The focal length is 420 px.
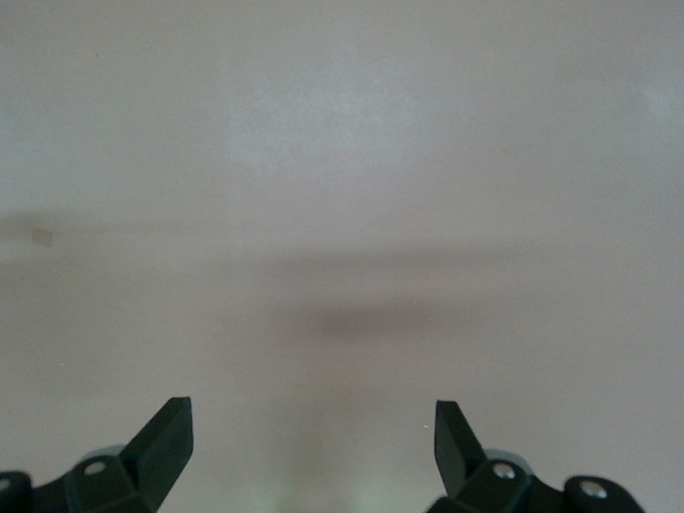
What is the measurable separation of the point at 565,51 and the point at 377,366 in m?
0.489

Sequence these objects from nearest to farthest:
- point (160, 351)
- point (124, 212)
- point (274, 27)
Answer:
1. point (274, 27)
2. point (124, 212)
3. point (160, 351)

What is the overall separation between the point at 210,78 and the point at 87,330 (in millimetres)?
405

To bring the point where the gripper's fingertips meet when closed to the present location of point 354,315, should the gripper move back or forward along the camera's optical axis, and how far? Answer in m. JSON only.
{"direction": "forward", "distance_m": 0.430}

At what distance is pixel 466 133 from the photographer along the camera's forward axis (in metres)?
0.543

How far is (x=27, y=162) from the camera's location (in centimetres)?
56.3

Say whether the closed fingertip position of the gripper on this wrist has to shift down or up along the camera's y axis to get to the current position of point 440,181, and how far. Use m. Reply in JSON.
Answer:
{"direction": "up", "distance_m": 0.163}

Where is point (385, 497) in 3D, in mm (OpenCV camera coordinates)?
(64, 379, 651)

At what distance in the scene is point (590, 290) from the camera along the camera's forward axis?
579mm

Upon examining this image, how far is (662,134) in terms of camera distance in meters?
0.537

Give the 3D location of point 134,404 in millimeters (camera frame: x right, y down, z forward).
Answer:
(-322, 224, 628)

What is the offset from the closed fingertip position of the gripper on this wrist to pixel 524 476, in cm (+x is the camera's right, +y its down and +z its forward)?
(5.5, -0.6, -6.4)

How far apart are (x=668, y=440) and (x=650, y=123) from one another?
46.8 cm

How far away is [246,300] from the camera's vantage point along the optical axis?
59.3cm

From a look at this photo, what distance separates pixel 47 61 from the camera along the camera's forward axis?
538 mm

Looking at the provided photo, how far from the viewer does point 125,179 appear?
0.565m

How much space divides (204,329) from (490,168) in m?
0.460

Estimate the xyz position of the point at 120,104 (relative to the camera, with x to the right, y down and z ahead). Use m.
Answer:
(-0.299, -0.205, 0.546)

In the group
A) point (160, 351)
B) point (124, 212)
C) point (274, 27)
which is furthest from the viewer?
point (160, 351)

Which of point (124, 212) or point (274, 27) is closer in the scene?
point (274, 27)

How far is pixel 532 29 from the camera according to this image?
516 mm

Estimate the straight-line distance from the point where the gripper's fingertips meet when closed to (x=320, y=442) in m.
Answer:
0.522

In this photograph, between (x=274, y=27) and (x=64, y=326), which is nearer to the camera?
(x=274, y=27)

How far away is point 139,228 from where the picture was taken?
0.577 m

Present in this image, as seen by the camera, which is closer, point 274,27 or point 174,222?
point 274,27

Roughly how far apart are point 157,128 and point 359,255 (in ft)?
1.056

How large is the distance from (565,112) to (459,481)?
54.9 centimetres
